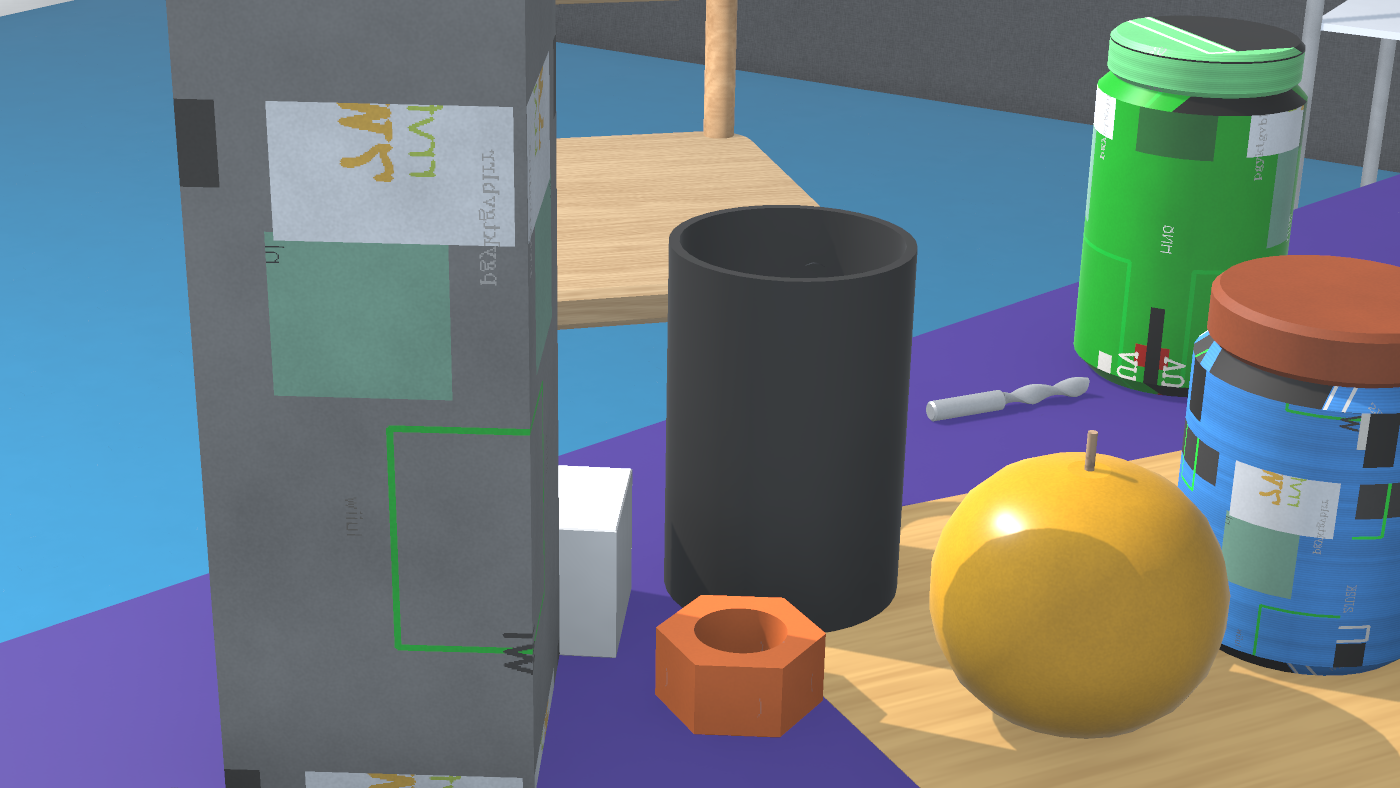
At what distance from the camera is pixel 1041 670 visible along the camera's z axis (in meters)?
0.512

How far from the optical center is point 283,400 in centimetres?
47.5

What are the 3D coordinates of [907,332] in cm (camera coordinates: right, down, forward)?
(5.7, -1.7, 58.1)

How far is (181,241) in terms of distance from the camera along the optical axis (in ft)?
10.104

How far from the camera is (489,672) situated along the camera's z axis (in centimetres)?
50.0

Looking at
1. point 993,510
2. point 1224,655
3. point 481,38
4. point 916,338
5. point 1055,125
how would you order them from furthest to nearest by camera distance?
point 1055,125
point 916,338
point 1224,655
point 993,510
point 481,38

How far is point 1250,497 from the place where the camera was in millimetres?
562

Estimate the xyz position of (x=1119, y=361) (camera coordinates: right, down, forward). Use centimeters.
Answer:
(15.2, -1.2, 76.4)

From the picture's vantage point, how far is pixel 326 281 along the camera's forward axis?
0.464m

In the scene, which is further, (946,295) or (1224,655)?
(946,295)

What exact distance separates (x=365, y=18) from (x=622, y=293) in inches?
42.94

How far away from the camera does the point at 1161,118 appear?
0.726 m

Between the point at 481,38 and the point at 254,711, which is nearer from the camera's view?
the point at 481,38

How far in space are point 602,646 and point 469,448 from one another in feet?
0.385

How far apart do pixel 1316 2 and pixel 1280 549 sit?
4.254 ft

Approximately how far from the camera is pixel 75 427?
7.999 ft

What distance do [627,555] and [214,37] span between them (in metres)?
0.213
